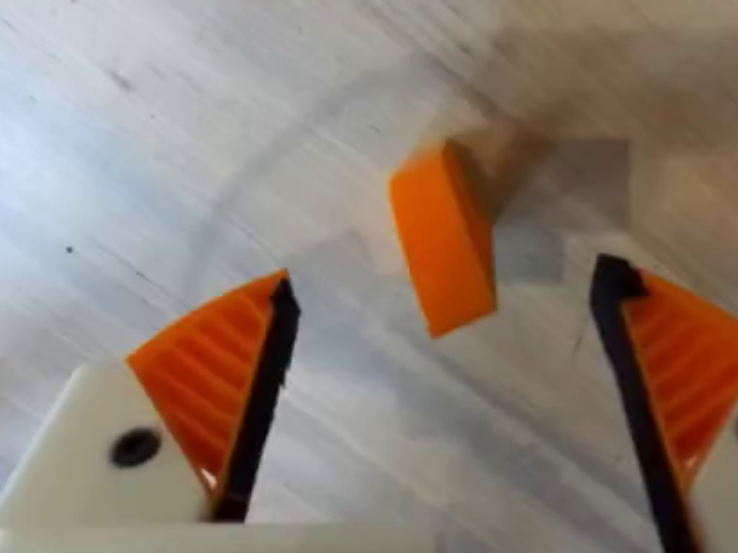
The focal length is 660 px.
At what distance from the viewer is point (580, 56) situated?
238 mm

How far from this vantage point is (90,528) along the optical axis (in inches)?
4.16

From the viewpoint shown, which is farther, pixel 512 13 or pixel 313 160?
pixel 313 160

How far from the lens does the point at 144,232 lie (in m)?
0.278

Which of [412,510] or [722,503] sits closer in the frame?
[722,503]

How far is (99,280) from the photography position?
28.7 centimetres

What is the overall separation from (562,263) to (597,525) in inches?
4.80

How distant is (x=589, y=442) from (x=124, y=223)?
215 mm

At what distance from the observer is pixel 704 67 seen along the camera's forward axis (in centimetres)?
23.2

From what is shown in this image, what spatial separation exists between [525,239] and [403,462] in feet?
0.367

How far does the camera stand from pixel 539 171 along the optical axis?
25.0 cm

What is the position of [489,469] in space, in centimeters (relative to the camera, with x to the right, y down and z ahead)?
(5.3, 8.5, 28.4)

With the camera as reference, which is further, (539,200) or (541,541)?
(541,541)

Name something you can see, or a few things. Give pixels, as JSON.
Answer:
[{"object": "wedge", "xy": [442, 236]}]

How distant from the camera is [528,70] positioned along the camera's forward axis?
9.51 inches

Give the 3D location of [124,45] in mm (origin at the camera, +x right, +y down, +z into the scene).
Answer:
(-92, -88, 261)

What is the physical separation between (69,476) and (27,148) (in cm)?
19.9

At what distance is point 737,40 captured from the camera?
0.228m
